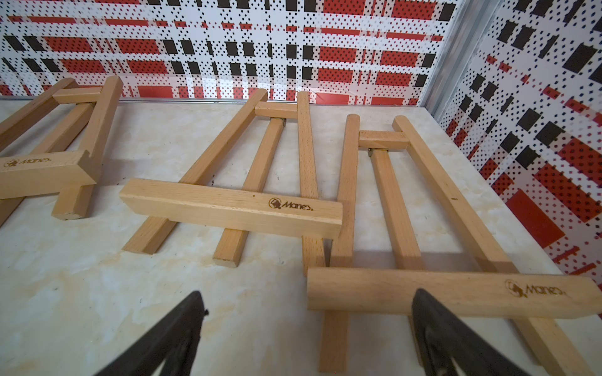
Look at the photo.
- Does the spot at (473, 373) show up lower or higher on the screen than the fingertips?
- Lower
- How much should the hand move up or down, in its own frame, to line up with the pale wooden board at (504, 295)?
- 3.4 cm down
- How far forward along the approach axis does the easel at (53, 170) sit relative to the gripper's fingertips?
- Roughly 11.6 cm
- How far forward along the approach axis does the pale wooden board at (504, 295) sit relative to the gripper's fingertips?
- Roughly 3.1 cm
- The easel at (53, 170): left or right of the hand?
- Left
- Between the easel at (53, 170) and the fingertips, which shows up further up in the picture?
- The easel at (53, 170)
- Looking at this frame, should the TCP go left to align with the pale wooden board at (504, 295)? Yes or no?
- No
